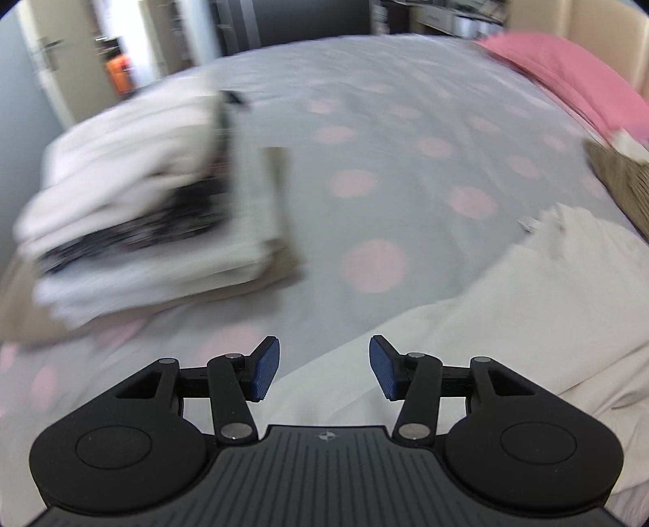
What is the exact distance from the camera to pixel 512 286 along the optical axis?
31.1cm

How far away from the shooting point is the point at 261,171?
35.0 cm

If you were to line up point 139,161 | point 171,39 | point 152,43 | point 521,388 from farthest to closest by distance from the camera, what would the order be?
point 171,39 → point 152,43 → point 139,161 → point 521,388

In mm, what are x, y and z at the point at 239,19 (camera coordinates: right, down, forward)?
(-567, -1648, 1399)

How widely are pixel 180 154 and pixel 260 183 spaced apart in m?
0.154

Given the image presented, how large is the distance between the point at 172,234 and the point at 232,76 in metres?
0.839

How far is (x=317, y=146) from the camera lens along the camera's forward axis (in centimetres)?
49.2

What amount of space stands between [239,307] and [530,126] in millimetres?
716

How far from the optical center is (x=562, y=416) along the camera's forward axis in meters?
0.055

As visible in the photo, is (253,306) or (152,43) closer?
(253,306)

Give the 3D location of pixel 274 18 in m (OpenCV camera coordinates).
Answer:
(-0.345, -1.656, 1.440)

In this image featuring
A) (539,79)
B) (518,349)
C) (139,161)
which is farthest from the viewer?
(539,79)

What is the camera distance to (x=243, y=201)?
0.272m

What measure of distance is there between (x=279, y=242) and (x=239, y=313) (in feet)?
0.287

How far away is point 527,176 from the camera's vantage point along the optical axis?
42.9 centimetres

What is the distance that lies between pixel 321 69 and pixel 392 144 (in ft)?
1.564

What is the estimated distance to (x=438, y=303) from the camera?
0.307 metres

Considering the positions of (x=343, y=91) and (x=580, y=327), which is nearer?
(x=580, y=327)

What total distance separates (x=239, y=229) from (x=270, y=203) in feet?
0.249

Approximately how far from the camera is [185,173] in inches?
7.61

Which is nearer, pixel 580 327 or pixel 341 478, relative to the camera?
pixel 341 478

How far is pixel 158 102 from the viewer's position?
0.908 ft

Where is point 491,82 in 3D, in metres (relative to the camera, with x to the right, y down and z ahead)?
(0.493, -0.587, 0.697)
